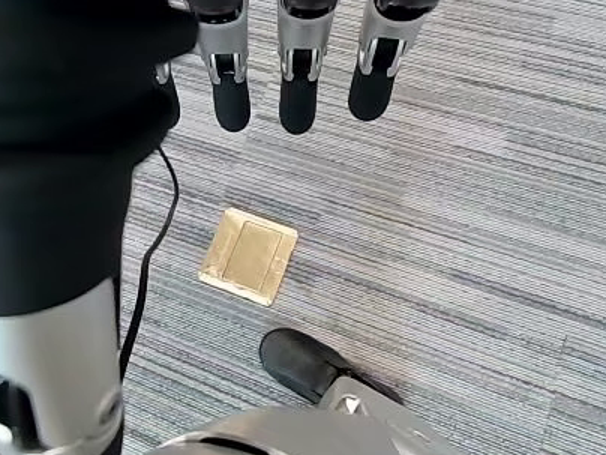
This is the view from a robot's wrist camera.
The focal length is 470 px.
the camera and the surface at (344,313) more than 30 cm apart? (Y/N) Y
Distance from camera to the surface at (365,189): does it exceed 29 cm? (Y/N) Y
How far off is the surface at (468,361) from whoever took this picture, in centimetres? 57.2 cm
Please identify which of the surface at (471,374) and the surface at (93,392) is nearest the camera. the surface at (93,392)
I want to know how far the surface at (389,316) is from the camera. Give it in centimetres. 58.2 cm
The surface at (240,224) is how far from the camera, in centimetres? 61.3 cm
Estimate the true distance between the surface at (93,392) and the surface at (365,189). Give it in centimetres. 55.6 cm
